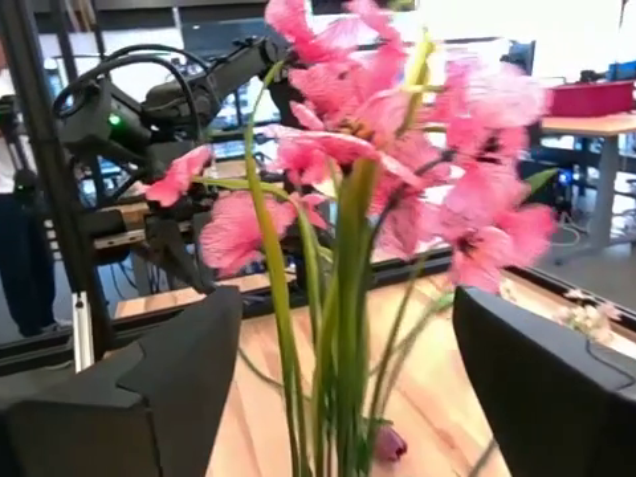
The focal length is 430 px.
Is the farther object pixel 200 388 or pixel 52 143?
pixel 52 143

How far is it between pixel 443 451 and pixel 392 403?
0.282 feet

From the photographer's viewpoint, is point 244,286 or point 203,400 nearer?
point 203,400

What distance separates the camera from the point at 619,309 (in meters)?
0.632

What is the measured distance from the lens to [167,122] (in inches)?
18.35

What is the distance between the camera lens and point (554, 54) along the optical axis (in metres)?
3.848

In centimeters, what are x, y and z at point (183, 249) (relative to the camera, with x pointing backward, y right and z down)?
(-41.7, -13.0, 1.1)

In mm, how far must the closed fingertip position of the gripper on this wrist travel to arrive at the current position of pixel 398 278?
734

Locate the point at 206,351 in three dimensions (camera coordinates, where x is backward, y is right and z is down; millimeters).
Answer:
(-78, -20, 21)

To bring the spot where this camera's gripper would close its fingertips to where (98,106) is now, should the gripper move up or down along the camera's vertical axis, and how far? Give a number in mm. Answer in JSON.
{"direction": "up", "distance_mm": 146}

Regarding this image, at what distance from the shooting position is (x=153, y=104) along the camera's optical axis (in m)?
0.474

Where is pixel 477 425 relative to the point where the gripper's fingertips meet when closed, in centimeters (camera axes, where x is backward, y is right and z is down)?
(-35.7, 16.3, 18.5)

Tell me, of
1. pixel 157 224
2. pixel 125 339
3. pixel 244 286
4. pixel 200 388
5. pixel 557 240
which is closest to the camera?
pixel 200 388

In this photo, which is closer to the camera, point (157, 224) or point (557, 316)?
point (157, 224)

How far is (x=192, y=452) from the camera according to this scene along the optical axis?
0.075m

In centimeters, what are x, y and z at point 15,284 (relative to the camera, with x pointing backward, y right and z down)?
(-198.5, -140.6, 21.3)

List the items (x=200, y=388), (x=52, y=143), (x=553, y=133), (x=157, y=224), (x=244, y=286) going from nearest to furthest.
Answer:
(x=200, y=388) → (x=157, y=224) → (x=52, y=143) → (x=244, y=286) → (x=553, y=133)

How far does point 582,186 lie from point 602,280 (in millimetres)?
1130

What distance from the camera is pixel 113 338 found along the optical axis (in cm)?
67.9

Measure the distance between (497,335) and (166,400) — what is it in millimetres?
64

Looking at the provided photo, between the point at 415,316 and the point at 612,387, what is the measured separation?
65.6 centimetres

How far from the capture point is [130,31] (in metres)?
4.293

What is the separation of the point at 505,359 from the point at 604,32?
466.1 centimetres

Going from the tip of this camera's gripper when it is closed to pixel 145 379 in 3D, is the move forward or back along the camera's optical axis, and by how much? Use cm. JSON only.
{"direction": "back", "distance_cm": 4.8}

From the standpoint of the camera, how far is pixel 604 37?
3662mm

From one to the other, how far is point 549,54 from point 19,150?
416.2cm

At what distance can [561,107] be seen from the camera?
2.903 metres
